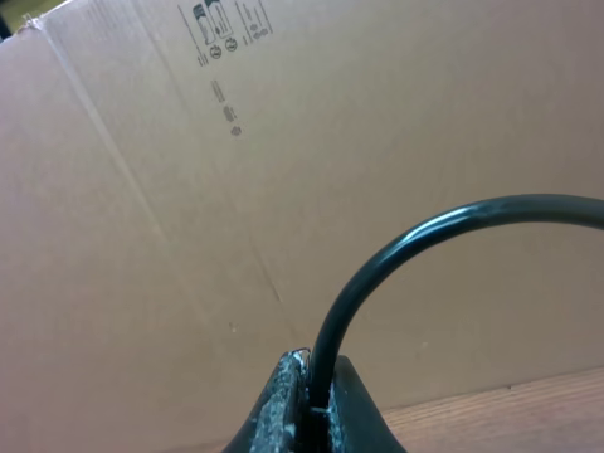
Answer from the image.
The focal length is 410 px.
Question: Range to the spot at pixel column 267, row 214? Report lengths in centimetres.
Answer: 61 cm

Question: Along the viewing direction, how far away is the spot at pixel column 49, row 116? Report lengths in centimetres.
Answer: 62 cm

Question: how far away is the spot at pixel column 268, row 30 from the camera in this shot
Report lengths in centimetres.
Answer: 51 cm

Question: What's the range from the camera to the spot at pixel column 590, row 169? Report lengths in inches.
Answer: 19 in

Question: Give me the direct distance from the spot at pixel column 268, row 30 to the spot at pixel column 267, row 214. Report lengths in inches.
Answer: 10 in

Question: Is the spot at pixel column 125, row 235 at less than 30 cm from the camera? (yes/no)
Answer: no

